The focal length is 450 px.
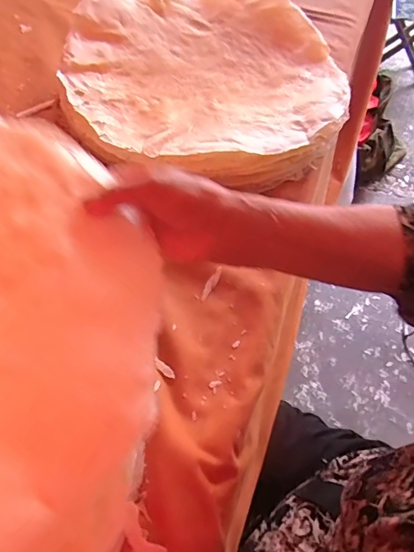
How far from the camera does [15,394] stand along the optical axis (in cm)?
27.7

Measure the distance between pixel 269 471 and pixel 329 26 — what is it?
2.321 ft

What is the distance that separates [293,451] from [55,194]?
1.455 ft

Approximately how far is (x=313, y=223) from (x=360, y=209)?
0.046 metres

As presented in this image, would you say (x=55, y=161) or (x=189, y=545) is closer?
(x=189, y=545)

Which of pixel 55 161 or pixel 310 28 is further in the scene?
pixel 310 28

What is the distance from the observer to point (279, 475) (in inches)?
22.56

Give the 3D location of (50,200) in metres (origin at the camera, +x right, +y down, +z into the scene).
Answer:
(-0.118, -0.057, 0.332)

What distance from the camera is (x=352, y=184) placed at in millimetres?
1546

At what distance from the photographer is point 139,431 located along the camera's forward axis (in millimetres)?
278

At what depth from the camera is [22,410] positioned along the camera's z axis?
27.5 cm

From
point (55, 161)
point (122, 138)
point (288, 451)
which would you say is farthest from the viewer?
point (288, 451)

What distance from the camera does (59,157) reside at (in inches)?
13.66

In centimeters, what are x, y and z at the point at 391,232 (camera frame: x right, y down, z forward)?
(14.5, -3.4, 35.3)

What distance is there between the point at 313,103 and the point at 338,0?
15.57 inches

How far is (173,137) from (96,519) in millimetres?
385

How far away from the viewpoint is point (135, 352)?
29.5 cm

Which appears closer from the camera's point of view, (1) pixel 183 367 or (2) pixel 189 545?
(2) pixel 189 545

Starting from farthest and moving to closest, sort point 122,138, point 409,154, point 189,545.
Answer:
point 409,154 > point 122,138 > point 189,545

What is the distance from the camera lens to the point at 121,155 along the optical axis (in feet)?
1.597

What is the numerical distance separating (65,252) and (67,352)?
0.071m

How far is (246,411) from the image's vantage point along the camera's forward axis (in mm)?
374

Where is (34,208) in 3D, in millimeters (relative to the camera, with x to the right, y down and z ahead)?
(-128, -50, 328)
